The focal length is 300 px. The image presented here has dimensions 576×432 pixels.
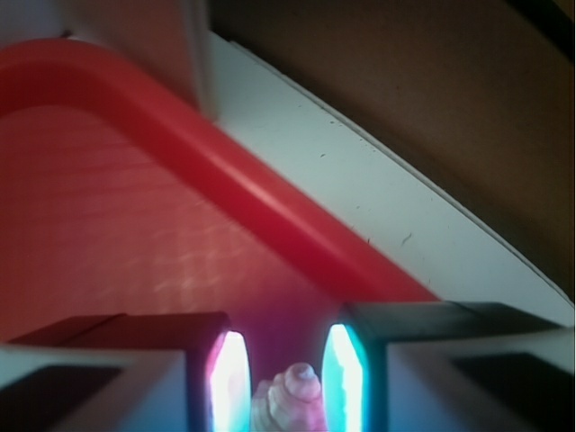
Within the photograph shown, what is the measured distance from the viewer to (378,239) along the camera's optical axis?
0.122m

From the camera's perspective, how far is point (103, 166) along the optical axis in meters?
0.115

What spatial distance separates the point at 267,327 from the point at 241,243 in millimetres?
32

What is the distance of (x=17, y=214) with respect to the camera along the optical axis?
105 mm

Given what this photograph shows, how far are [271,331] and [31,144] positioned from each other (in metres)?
0.120

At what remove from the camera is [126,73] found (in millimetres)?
110

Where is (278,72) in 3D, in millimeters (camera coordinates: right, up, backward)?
(2, 70, -138)

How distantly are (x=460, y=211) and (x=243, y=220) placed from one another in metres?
0.098

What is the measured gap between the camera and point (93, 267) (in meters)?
0.105

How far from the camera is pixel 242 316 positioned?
0.350 ft

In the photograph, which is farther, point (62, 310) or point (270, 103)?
point (270, 103)

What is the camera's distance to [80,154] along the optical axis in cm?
11.5

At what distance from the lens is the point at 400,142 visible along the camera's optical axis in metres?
0.132

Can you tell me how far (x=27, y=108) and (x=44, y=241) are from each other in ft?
0.196

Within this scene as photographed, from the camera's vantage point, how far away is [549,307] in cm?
12.5

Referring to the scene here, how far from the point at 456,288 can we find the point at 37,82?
0.195 metres

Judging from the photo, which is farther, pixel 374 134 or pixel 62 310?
pixel 374 134

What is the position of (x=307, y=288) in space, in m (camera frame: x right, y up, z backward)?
(0.013, -0.026, -0.112)

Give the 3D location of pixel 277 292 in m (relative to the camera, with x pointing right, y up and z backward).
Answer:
(0.001, -0.027, -0.110)

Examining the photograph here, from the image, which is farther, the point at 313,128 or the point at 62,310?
the point at 313,128

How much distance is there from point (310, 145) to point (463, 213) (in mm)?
76
